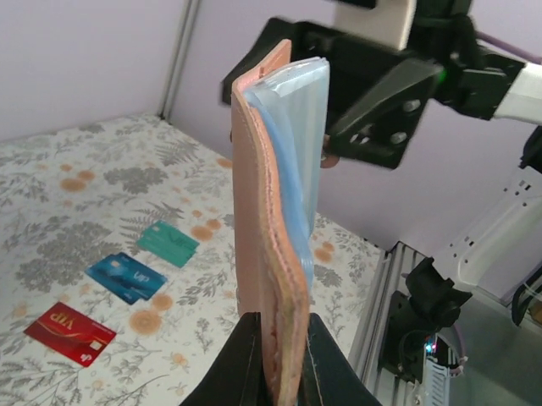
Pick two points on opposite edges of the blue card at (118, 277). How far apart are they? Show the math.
Actual size ≈ 4.0 cm
Edges: (107, 289), (127, 269)
Size in pixels = √((127 − 107)² + (289 − 269)²) = 28 px
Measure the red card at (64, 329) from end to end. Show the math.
Actual size ≈ 8.4 cm
Edges: (40, 316), (102, 350)
Size in pixels = √((102 − 40)² + (350 − 316)²) = 71 px
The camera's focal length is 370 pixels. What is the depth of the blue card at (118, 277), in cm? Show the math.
Distance from the camera = focal length × actual size ÷ size in pixels = 370 × 4.0 ÷ 28 = 52.9 cm
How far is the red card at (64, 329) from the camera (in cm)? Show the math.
Distance from the camera = focal length × actual size ÷ size in pixels = 370 × 8.4 ÷ 71 = 43.8 cm
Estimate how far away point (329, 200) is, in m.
0.944
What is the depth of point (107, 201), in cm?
63.6
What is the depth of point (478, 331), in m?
0.732
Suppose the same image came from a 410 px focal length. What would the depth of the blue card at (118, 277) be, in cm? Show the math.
Distance from the camera = focal length × actual size ÷ size in pixels = 410 × 4.0 ÷ 28 = 58.6 cm
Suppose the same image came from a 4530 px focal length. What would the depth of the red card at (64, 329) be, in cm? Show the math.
Distance from the camera = focal length × actual size ÷ size in pixels = 4530 × 8.4 ÷ 71 = 535.9 cm
